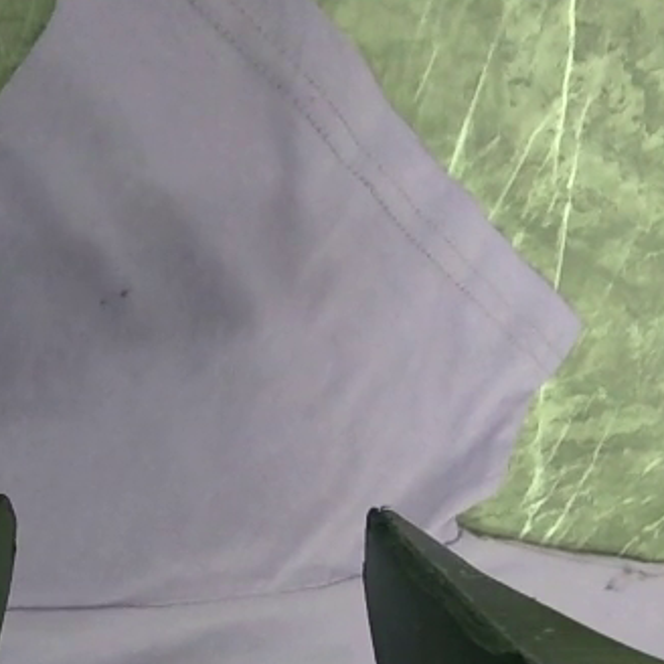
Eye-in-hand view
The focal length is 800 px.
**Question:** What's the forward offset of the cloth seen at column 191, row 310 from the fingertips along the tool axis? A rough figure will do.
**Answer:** 73 mm

